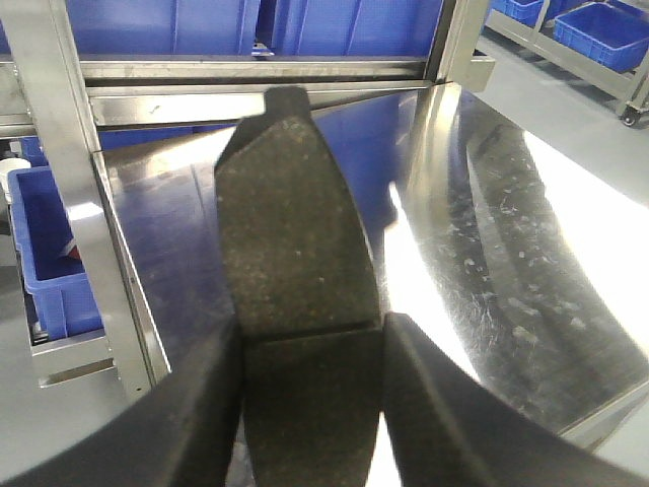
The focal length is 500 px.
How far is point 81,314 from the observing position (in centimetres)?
90.6

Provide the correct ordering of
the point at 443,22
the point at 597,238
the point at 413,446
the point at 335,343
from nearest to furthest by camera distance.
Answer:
the point at 413,446 < the point at 335,343 < the point at 597,238 < the point at 443,22

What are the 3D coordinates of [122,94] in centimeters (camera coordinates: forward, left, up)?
(64.0, 24.2, 16.1)

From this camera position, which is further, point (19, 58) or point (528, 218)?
point (528, 218)

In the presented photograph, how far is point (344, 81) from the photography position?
823mm

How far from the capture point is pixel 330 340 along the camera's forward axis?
11.4 centimetres

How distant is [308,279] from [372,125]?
2.213 ft

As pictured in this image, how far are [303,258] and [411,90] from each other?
2.618 ft

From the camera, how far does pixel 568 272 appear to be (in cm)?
54.8

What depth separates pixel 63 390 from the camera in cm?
127.0

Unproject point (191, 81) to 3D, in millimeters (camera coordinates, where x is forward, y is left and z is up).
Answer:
(701, 170, 195)

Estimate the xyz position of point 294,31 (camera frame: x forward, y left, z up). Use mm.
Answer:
(785, 28, 296)

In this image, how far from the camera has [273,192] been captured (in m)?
0.107

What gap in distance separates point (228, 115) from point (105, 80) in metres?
0.169

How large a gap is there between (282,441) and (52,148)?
1.961 ft

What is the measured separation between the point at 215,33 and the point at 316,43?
0.559 ft

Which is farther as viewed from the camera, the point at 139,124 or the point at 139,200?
the point at 139,124

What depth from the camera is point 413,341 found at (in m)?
0.102

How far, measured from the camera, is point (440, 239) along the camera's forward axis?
1.874 feet

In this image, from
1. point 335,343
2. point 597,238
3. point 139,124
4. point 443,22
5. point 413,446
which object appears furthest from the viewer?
point 443,22

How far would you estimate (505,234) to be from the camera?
23.11 inches

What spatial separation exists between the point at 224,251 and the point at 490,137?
0.720 m

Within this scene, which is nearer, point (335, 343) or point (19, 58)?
point (335, 343)
